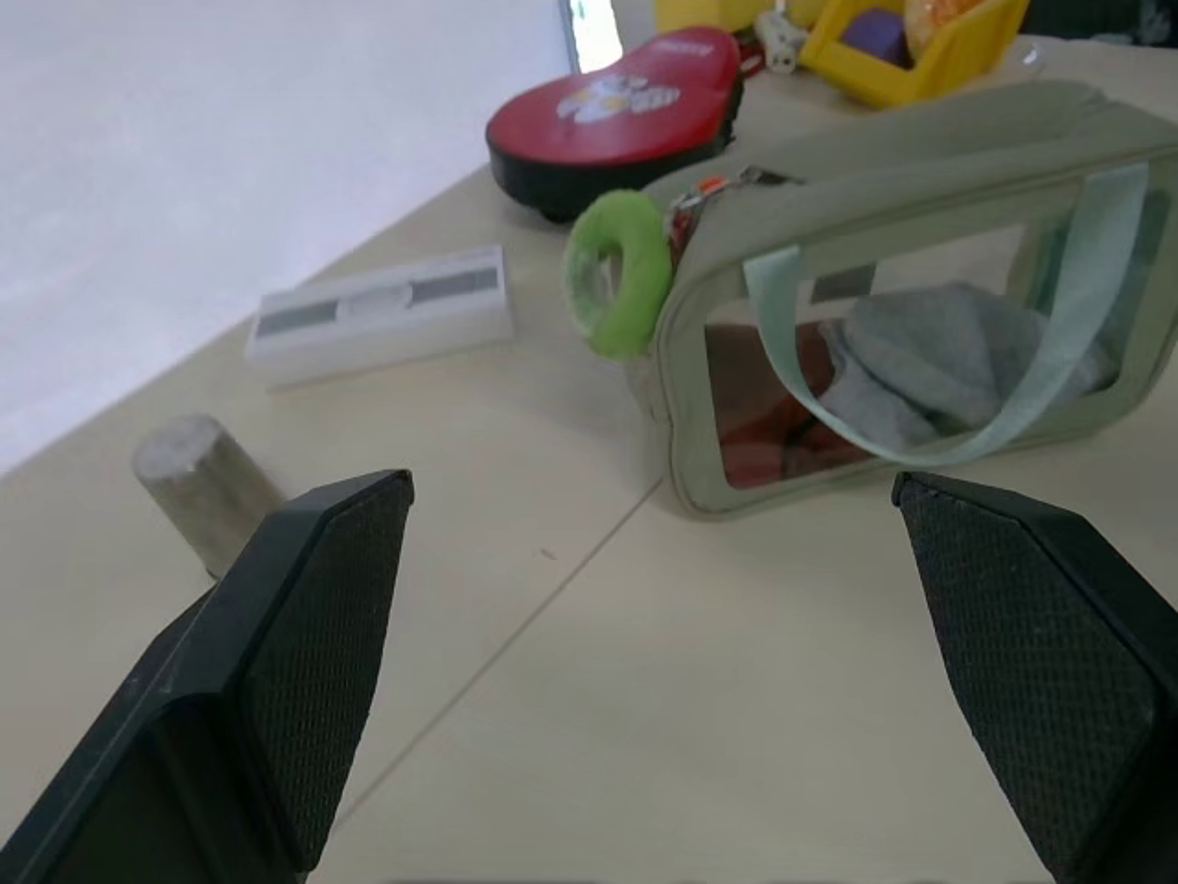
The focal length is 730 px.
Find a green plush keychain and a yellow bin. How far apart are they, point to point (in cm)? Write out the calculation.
Green plush keychain: at (619, 271), depth ≈ 30.8 cm
Yellow bin: at (913, 43), depth ≈ 59.2 cm
Difference in the image plane ≈ 36.4 cm
Depth difference = 59.2 − 30.8 = 28.4 cm
Total distance = √(difference in the image plane² + depth difference²) = √(36.4² + 28.4²) = 46.2 cm
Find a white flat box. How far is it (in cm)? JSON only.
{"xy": [381, 312], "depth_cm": 49.3}
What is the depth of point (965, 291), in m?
0.339
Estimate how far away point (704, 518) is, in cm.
37.2
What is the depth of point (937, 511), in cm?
9.4
